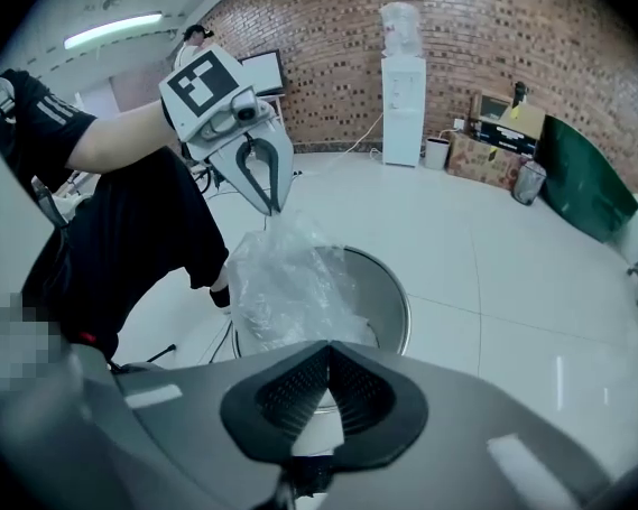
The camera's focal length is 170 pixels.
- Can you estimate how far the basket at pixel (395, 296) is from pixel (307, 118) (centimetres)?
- Around 214.2 cm
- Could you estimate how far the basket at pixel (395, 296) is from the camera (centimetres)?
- Around 22.0 cm
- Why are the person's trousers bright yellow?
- They're black, not yellow.
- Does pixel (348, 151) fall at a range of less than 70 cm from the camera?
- No
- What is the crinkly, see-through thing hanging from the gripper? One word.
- Bag
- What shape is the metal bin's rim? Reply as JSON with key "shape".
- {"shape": "round"}
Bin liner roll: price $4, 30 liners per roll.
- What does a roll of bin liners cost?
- A roll of bin liners costs $4.
